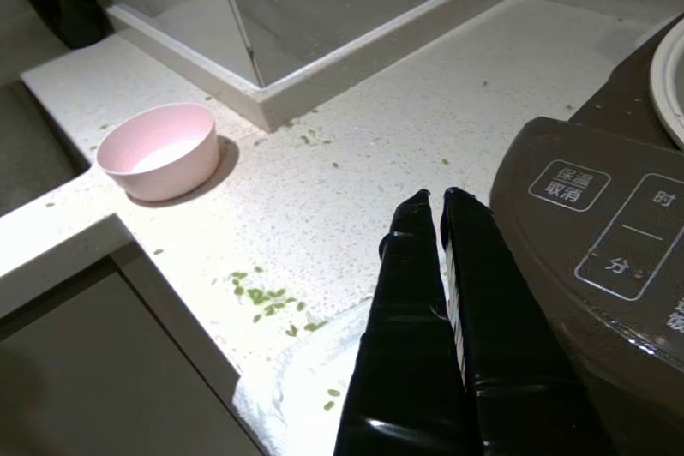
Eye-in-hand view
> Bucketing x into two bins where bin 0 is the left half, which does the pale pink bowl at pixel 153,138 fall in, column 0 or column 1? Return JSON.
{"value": "column 0"}
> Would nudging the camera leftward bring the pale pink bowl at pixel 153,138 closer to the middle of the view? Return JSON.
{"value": "yes"}
